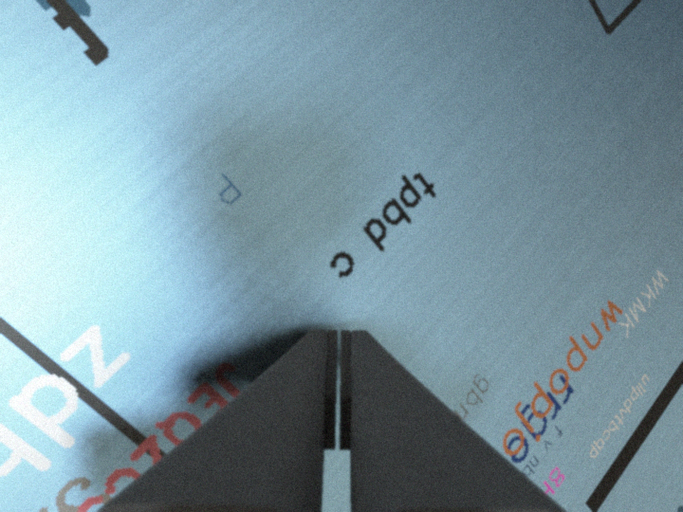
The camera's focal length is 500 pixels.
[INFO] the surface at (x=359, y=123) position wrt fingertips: Right: 0.5 cm, up: 4.9 cm, forward: 2.4 cm.
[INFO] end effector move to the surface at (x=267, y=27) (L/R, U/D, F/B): Left: 1.6 cm, up: 7.0 cm, forward: 2.2 cm.
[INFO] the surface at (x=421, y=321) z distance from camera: 13.0 cm.
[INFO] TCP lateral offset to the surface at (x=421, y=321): Right: 2.1 cm.
